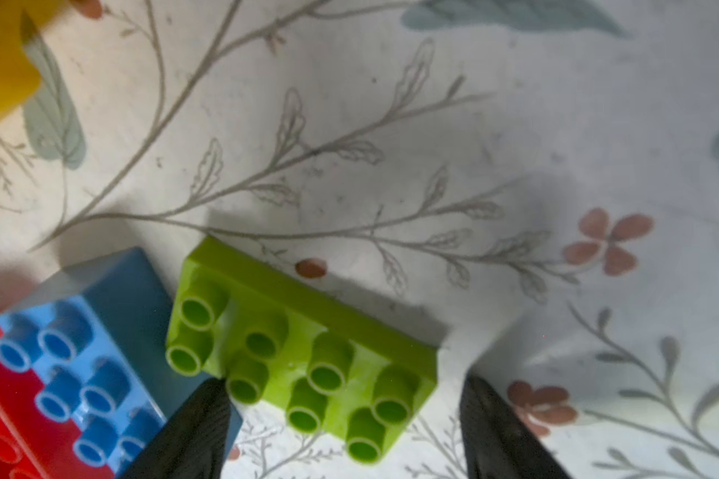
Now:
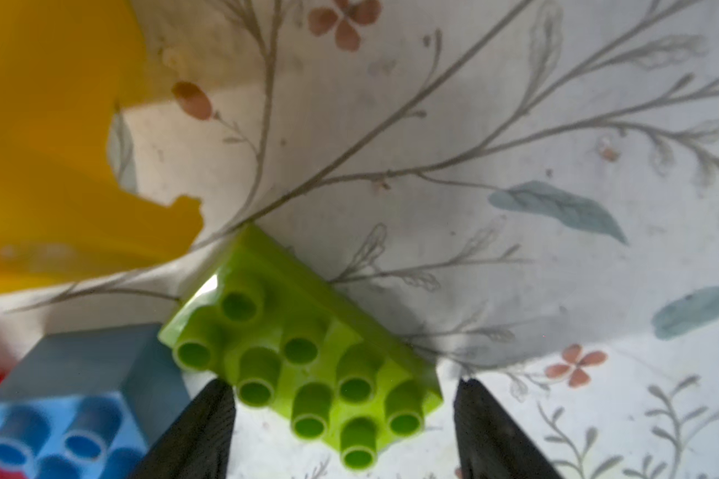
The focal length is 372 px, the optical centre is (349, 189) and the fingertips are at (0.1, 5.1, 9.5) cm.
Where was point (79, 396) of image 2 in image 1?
[54, 301]
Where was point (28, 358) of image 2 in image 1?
[42, 284]
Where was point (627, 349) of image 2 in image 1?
[684, 204]
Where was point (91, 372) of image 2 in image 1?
[71, 286]
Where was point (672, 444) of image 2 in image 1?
out of view
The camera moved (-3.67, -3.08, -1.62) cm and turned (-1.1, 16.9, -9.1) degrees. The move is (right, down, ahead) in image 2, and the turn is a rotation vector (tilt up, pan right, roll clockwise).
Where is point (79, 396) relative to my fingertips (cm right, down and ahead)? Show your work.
Same point in image 1: (54, 301)
Lens distortion: small
Corrected for the turn = (54, 301) rotated by (1.1, -16.9, 9.1) degrees = (-208, 258)
Shift in x = -208 − 79 = -287 px
Pixels from centre = -208 − 349 = -557 px
Depth = (focal length × move right − pixels from centre × move ahead) ÷ shift = (372 × (-3.67) − (-557) × (-1.62)) ÷ (-287) = (-1365.24 − 902.34) ÷ (-287) = -2267.58 ÷ (-287) = 7.9 cm
Right of the camera ≈ -5.7 cm
Down from the camera ≈ 4.1 cm
From the fingertips = (right, down, depth) − fingertips = (-5.7, 4.1, 7.9) − (0.1, 5.1, 9.5) = (-5.8, -1.0, -1.6) cm
Between the fingers? no
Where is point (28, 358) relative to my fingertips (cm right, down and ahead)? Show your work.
Same point in image 1: (42, 284)
Lens distortion: small
Corrected for the turn = (42, 284) rotated by (1.1, -16.9, 9.1) degrees = (-227, 233)
Shift in x = -227 − 28 = -255 px
Pixels from centre = -227 − 349 = -576 px
Depth = (focal length × move right − pixels from centre × move ahead) ÷ shift = (372 × (-3.67) − (-576) × (-1.62)) ÷ (-255) = (-1365.24 − 933.12) ÷ (-255) = -2298.36 ÷ (-255) = 9.0 cm
Right of the camera ≈ -7.8 cm
Down from the camera ≈ 3.9 cm
From the fingertips = (right, down, depth) − fingertips = (-7.8, 3.9, 9.0) − (0.1, 5.1, 9.5) = (-7.9, -1.2, -0.5) cm
Between the fingers? no
